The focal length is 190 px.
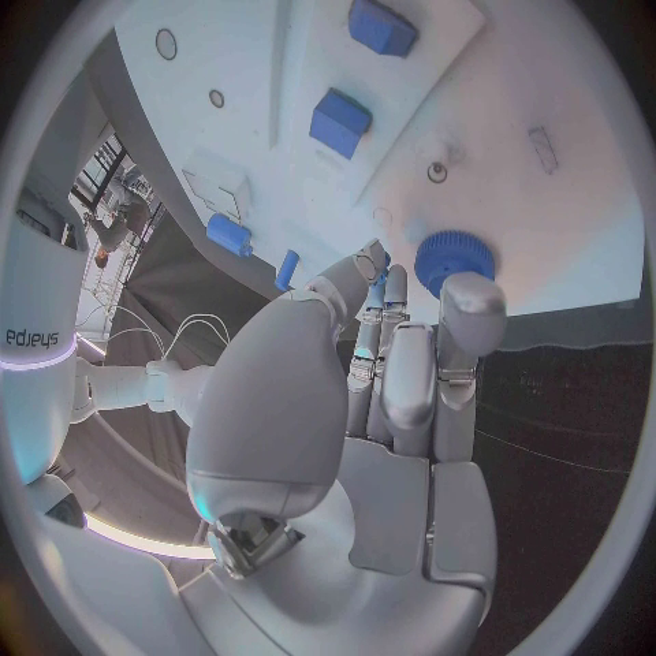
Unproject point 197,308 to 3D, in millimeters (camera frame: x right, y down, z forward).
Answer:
(-826, -102, 973)

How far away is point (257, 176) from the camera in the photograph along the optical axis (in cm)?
13.8

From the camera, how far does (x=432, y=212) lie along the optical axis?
0.099m

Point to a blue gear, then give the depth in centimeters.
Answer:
(444, 257), 10.7 centimeters

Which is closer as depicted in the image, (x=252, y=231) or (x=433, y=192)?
(x=433, y=192)

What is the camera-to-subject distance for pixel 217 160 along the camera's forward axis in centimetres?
13.0

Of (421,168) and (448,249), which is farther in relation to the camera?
(448,249)

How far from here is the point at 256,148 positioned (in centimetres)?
10.6

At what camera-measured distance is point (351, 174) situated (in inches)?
3.90

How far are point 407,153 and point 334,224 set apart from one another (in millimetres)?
86

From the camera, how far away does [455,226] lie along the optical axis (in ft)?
0.317

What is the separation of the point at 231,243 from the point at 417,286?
0.246 m

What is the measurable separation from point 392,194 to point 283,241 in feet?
0.519

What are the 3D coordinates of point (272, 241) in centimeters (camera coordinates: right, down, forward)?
(-8.1, -9.7, 23.9)

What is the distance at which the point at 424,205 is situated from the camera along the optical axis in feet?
0.320

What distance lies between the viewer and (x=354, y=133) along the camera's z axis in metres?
0.060

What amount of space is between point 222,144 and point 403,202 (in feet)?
0.492

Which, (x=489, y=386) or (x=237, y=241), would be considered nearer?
(x=237, y=241)
